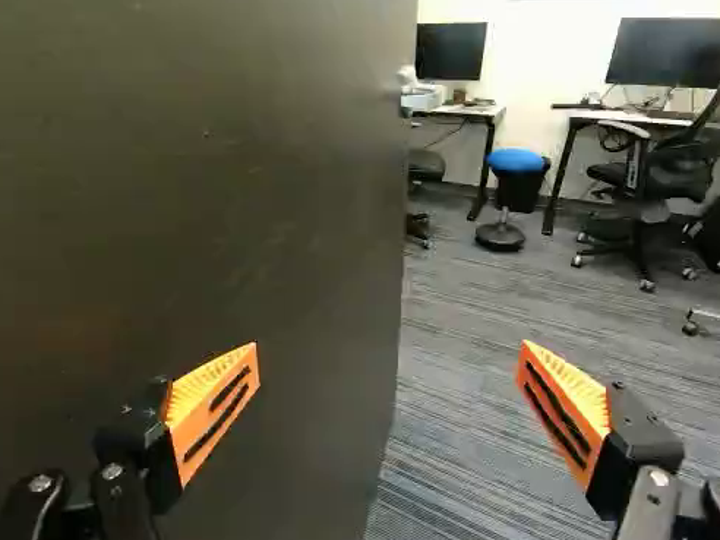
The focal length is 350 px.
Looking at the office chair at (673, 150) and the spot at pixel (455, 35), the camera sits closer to the office chair at (673, 150).
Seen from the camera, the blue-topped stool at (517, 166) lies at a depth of 191 cm.
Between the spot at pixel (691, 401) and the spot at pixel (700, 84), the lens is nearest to the spot at pixel (691, 401).
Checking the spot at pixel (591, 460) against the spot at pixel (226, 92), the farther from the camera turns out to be the spot at pixel (226, 92).
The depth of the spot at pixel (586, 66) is 231 cm.
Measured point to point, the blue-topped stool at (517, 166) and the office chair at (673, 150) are 70 cm apart.
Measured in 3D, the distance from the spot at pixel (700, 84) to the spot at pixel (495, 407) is 235 cm.
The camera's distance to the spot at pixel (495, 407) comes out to 122 cm.
